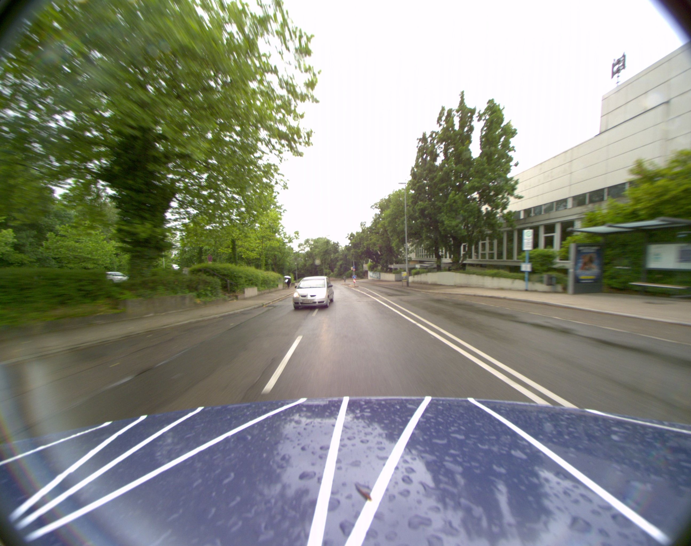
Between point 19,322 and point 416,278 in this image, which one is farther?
point 416,278

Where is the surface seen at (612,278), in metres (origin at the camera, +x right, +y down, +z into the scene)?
(13.78, 0.17, 12.58)

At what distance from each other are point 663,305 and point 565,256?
258 inches

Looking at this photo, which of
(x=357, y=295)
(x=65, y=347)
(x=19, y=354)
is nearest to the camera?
(x=19, y=354)

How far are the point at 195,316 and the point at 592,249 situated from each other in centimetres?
1765

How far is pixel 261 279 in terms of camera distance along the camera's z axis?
20855 mm

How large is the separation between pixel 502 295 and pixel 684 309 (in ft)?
21.2

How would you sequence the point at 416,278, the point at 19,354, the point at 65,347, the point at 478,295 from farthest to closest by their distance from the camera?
1. the point at 416,278
2. the point at 478,295
3. the point at 65,347
4. the point at 19,354

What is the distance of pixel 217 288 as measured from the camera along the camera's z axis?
531 inches

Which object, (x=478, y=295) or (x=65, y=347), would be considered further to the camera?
(x=478, y=295)

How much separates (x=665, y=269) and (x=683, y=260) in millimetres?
545

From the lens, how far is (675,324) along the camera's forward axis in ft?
20.7

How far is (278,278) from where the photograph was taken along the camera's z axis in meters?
30.2

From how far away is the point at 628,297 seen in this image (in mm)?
10083

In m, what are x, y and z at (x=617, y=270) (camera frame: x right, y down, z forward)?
(11.80, -0.24, 10.58)

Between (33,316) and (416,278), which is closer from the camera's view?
(33,316)

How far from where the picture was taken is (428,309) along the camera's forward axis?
1079 cm

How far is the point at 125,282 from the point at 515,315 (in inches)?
628

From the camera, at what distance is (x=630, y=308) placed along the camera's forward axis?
8138 mm

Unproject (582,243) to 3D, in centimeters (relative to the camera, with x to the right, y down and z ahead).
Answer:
(1297, -180, 1339)

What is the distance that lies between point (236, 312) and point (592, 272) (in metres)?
16.4

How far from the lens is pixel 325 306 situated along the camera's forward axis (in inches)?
445

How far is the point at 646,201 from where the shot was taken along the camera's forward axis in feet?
31.2
